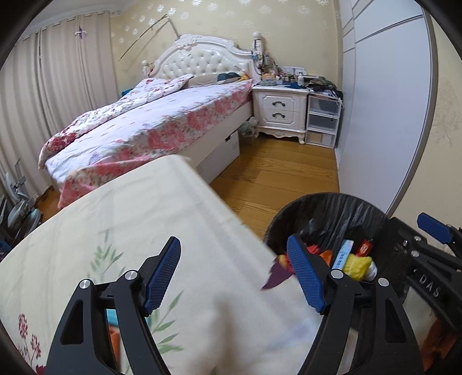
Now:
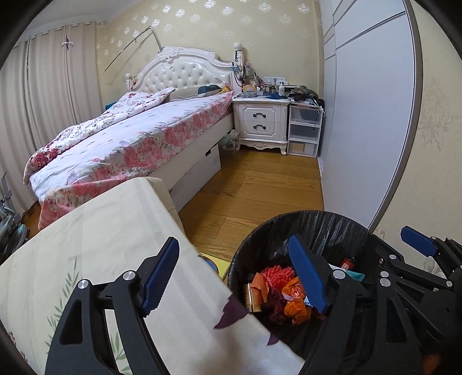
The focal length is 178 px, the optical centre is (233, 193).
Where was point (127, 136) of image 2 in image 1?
[149, 119]
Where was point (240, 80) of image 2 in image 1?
[260, 68]
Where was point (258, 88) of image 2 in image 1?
[278, 77]
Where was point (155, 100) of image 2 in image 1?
[174, 86]
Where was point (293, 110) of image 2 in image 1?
[312, 101]
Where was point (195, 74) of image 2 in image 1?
[214, 61]
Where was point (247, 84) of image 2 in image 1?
[266, 73]
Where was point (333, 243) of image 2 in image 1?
[355, 225]
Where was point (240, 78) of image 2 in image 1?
[259, 67]
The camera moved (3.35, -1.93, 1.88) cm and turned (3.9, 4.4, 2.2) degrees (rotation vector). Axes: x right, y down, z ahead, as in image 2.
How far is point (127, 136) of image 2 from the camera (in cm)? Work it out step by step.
Same point in image 1: (149, 119)
Lens distortion: too large to triangulate
Depth by eye: about 68.8 cm
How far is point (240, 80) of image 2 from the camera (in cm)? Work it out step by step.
Same point in image 1: (260, 68)
Lens distortion: too large to triangulate
Depth by eye: about 167.8 cm
